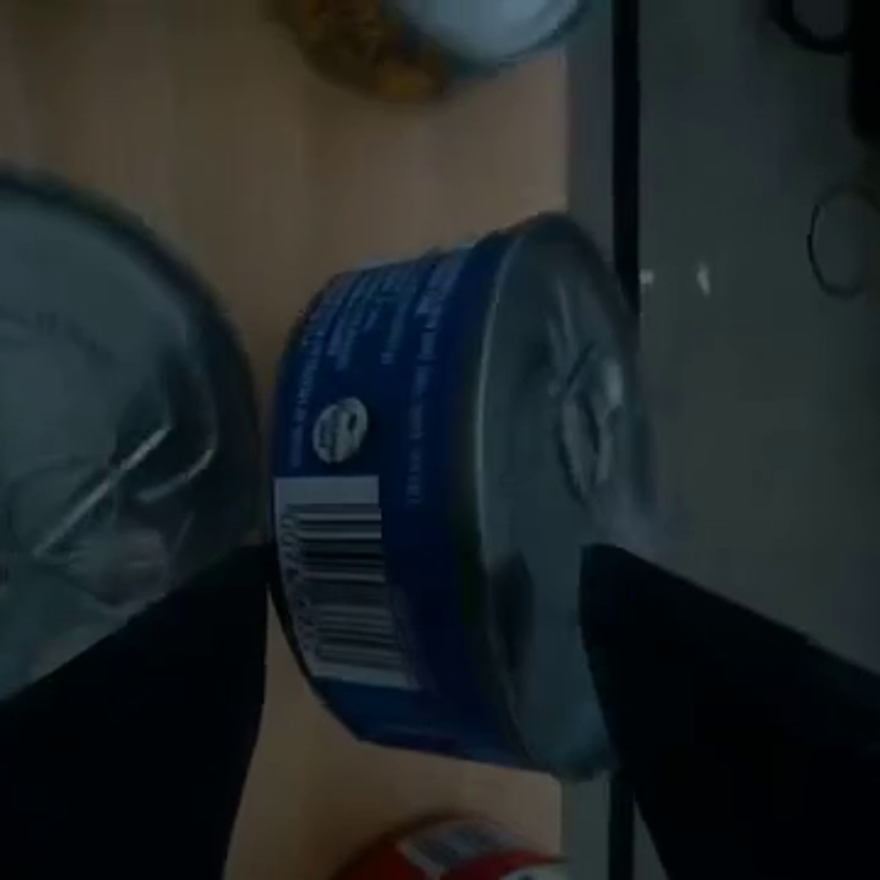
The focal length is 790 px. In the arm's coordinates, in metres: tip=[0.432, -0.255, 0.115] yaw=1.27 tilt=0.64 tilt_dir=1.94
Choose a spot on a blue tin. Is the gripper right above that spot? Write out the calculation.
Blue tin: at (453, 490)
Spot straight below the gripper: (420, 576)
Error right in the picture ~ -0.006 m, after correcting for the viewing angle (in raw pixels, the point is right of the landing spot)
Error up in the picture ~ 0.013 m
Picture right, in the arm's axes = (cos(yaw), sin(yaw)) = (cos(1.27), sin(1.27)) = (0.296, 0.955)
Picture up, in the arm's axes = (-sin(yaw), cos(yaw)) = (-0.955, 0.296)
Move = error right * picture right + error up * picture up = -0.006 * (0.296, 0.955) + 0.013 * (-0.955, 0.296) = (-0.014, -0.002) m
Goal = tip + move = (0.432, -0.255) + (-0.014, -0.002) = (0.418, -0.257) m
Length of the move = sqrt((-0.014)**2 + (-0.002)**2) = 0.014 m
Lined up (within 0.02 m)? 0.014 < 0.02, so yes
